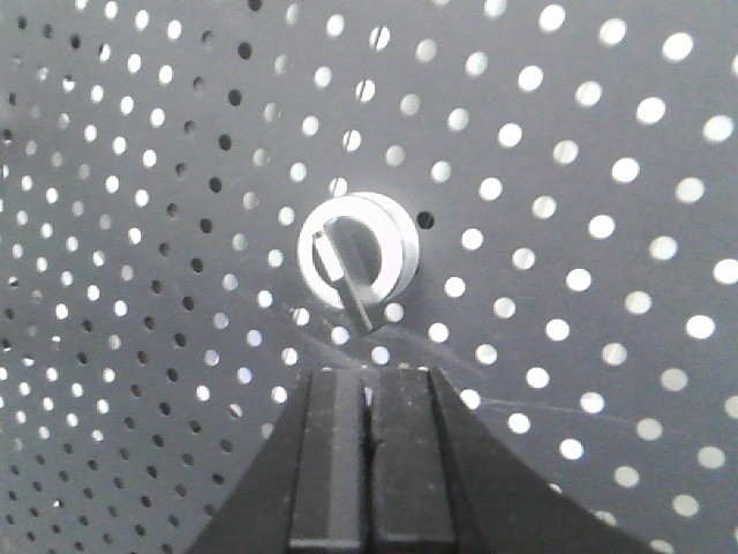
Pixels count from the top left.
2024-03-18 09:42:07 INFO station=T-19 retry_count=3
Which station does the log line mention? The log line gives the station as T-19.
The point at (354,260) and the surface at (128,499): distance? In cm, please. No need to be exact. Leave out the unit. 18
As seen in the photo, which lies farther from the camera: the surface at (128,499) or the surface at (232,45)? surface at (128,499)
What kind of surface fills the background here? A grey panel full of round holes
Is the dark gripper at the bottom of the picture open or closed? Closed
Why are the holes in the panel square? They aren't square; they're round.
